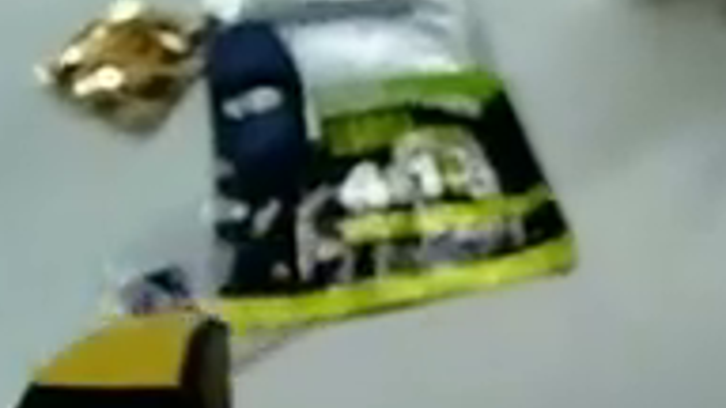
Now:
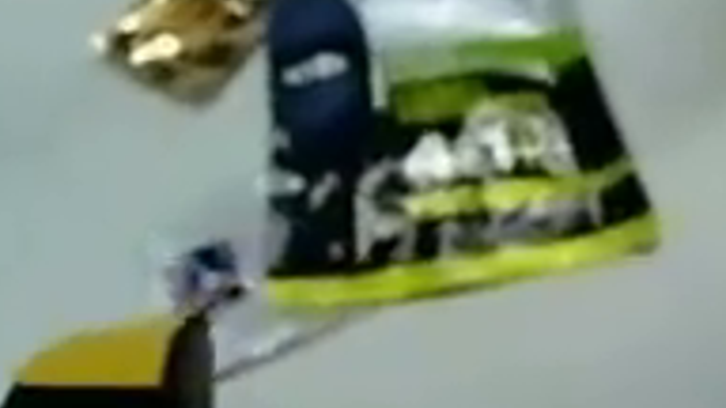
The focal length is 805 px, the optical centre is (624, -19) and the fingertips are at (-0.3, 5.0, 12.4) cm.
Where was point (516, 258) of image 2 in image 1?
[446, 277]
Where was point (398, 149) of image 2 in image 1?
[334, 177]
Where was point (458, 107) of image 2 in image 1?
[387, 138]
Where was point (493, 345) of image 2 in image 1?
[429, 358]
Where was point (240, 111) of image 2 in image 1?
[181, 141]
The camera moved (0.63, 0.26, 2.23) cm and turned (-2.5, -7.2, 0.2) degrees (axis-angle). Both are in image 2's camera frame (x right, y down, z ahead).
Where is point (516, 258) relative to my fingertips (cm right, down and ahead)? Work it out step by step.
Match in image 1: (446, 277)
Lens distortion: too large to triangulate
Depth ≈ 22.0 cm
Right of the camera ≈ -3.1 cm
Down from the camera ≈ 8.0 cm
Offset = (right, down, depth) − fingertips = (-3.1, 8.0, 22.0) − (-0.3, 5.0, 12.4) = (-2.8, 3.0, 9.6) cm
Is that point where the fingertips would close? no
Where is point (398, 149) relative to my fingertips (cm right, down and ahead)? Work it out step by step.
Match in image 1: (334, 177)
Lens distortion: too large to triangulate
Depth ≈ 24.3 cm
Right of the camera ≈ -7.1 cm
Down from the camera ≈ 5.3 cm
Offset = (right, down, depth) − fingertips = (-7.1, 5.3, 24.3) − (-0.3, 5.0, 12.4) = (-6.8, 0.3, 11.9) cm
Is that point where the fingertips would close? no
